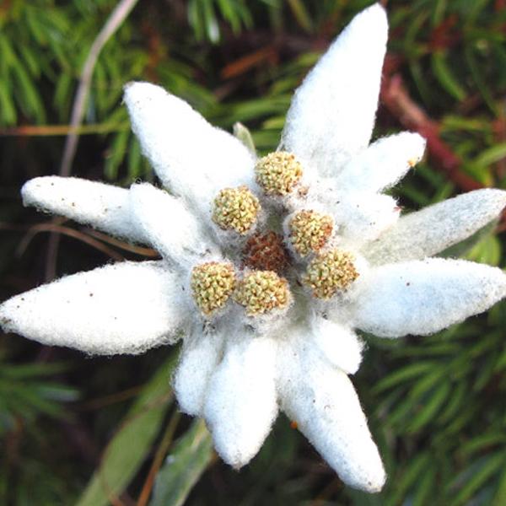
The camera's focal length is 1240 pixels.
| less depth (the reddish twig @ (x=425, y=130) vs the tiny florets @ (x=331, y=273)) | the tiny florets |
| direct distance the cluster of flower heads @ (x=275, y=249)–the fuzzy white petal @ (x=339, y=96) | 2cm |
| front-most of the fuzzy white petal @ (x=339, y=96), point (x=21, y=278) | the fuzzy white petal @ (x=339, y=96) |
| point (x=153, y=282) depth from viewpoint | 13cm |
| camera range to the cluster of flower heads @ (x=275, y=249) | 13cm |
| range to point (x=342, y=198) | 13cm |
